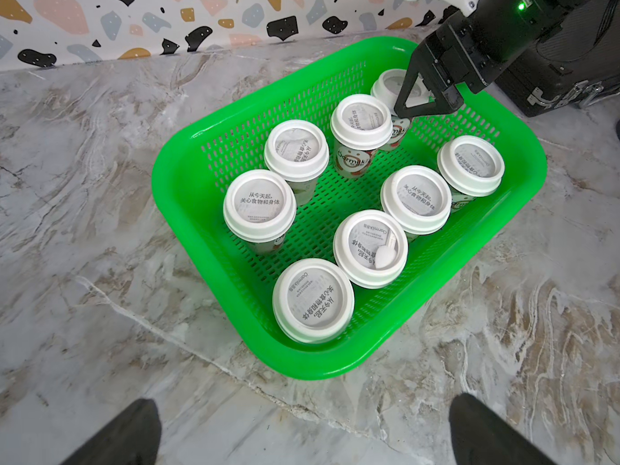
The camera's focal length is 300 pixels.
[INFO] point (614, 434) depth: 30.7 centimeters
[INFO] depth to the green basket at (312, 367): 21.9 centimeters
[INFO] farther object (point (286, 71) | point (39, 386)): point (286, 71)
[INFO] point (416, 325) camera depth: 33.7 centimeters
